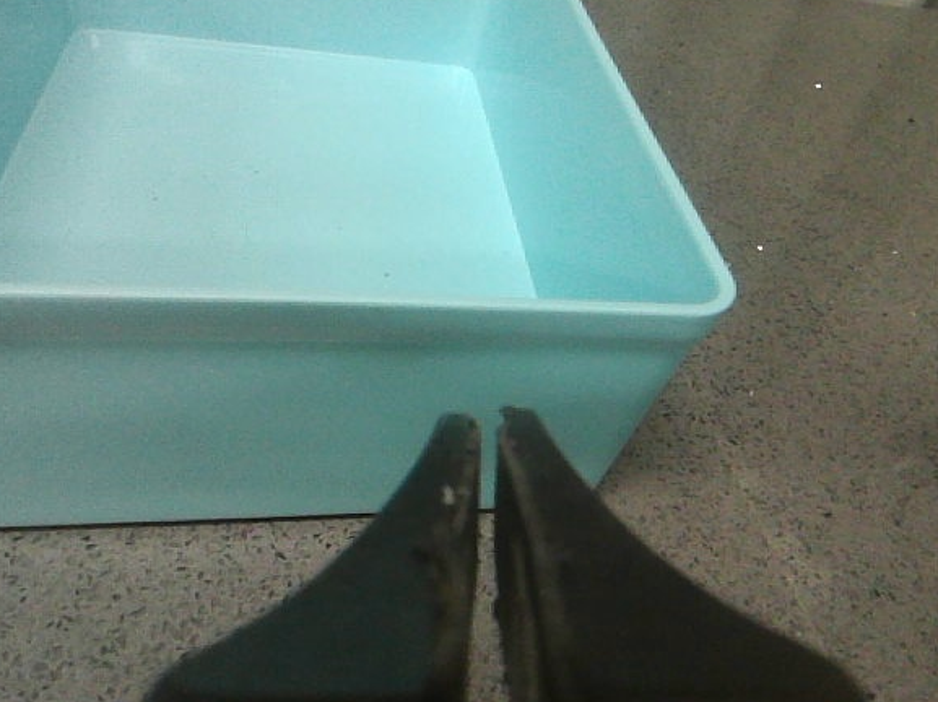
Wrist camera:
<question>The blue box at column 321, row 187 — left of the gripper or not? Write 1 for yes and 0 for no.</question>
<answer>1</answer>
<question>how far do the fingers have to go forward to get to the blue box at column 321, row 187</question>
<answer>0.255 m</answer>
